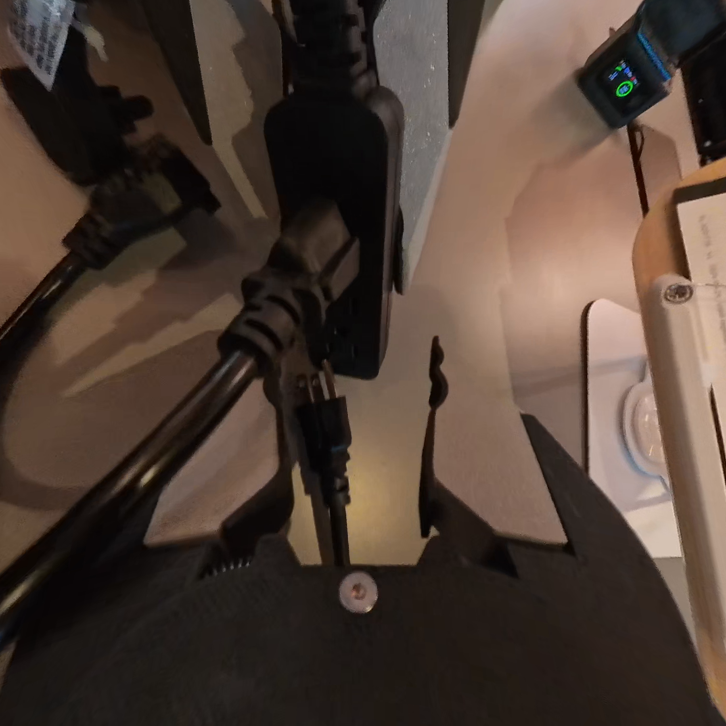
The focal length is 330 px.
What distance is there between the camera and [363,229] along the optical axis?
0.11 meters

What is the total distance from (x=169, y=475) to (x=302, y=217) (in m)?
0.07

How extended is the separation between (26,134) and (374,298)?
0.17 meters

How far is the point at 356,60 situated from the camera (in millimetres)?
82

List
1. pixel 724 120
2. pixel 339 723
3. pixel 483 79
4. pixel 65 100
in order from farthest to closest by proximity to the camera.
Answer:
pixel 724 120 > pixel 483 79 > pixel 65 100 > pixel 339 723

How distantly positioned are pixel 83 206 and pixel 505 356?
270mm

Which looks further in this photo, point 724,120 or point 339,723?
point 724,120

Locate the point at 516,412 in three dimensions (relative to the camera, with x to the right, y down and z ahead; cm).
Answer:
(4.3, 1.4, 9.3)

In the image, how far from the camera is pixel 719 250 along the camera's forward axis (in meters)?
0.19

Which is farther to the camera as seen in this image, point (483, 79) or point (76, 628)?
point (483, 79)

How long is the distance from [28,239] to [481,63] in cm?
35.6

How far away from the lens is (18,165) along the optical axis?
14.1 cm

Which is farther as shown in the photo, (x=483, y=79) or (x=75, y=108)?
(x=483, y=79)

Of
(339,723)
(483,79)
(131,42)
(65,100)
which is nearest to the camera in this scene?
(339,723)

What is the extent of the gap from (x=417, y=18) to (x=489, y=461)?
0.431ft

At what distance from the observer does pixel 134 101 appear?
0.496ft

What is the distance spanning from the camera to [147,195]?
0.458ft

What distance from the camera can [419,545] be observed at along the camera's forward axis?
0.20 metres

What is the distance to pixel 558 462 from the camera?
0.08 m

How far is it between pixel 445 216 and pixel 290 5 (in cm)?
18.9

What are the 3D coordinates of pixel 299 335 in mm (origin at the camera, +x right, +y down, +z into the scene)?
(-36, -15, 182)

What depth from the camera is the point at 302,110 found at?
87 mm

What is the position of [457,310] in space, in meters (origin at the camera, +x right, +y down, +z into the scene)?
(0.068, -0.038, 0.239)
